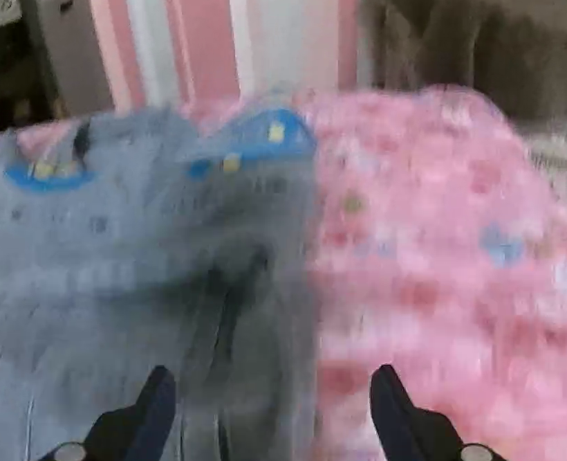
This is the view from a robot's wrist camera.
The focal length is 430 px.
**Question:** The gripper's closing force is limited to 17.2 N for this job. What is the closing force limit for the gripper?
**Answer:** 17.2 N

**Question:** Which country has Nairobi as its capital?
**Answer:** Kenya

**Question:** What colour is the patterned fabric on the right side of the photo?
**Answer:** It is mostly pink.

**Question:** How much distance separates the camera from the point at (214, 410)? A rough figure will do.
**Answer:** Approximately 0.20 m.

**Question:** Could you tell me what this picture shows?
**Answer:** A blurry view past two dark gripper fingertips shows a grey-blue garment or cloth lying on a pink patterned cover, with pink and white stripes behind it.

